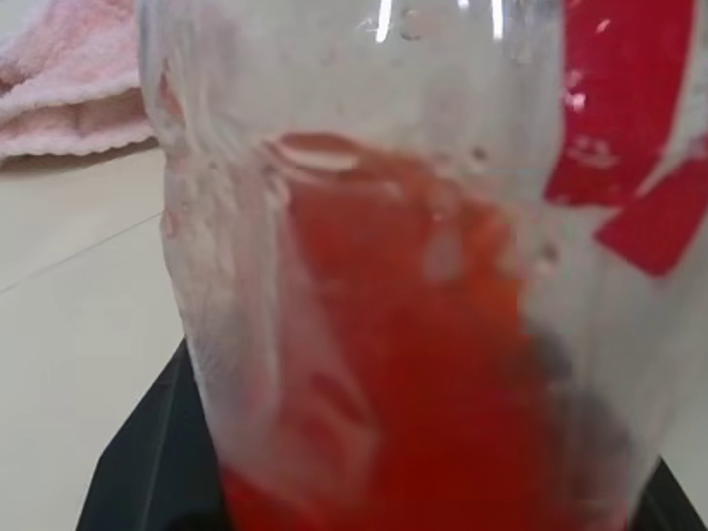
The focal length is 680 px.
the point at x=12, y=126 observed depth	0.316 meters
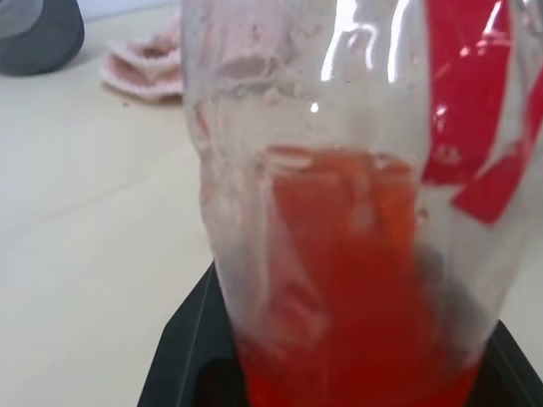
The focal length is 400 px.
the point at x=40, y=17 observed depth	0.383 meters
